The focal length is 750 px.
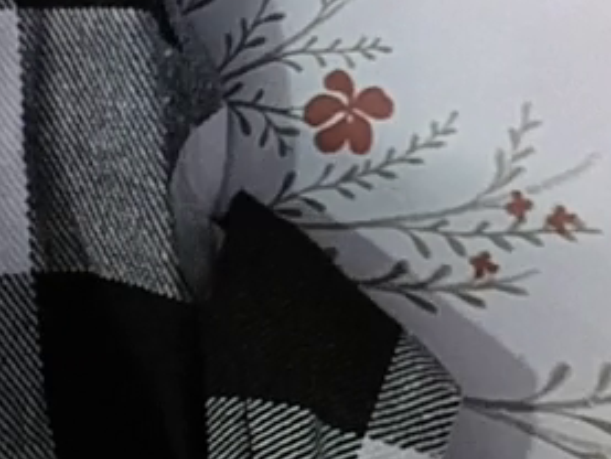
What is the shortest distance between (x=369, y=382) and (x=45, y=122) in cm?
5.8

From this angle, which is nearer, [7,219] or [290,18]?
[7,219]

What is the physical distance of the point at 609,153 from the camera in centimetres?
10.0

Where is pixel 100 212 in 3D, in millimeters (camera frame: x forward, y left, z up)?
(105, 29, 2)

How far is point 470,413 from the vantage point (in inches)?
4.37

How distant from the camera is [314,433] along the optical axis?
0.326 feet

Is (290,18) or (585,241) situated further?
(290,18)

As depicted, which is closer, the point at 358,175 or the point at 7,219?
the point at 7,219

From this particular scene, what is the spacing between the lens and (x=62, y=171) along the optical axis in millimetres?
103

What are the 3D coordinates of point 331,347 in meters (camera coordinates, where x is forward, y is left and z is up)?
(0.102, -0.004, -0.016)

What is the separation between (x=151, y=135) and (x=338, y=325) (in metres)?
0.038

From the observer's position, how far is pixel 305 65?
12.3 cm

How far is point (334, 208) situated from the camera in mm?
121

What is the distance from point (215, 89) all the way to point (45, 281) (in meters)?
0.046

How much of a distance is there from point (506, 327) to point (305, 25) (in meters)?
0.059

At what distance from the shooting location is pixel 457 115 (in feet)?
0.363

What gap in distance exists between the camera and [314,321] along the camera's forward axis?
105 millimetres

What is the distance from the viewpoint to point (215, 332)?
109mm

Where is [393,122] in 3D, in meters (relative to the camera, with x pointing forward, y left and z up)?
(0.116, -0.014, 0.017)

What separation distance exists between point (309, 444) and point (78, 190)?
48 mm

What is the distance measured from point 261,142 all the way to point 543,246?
0.051 meters
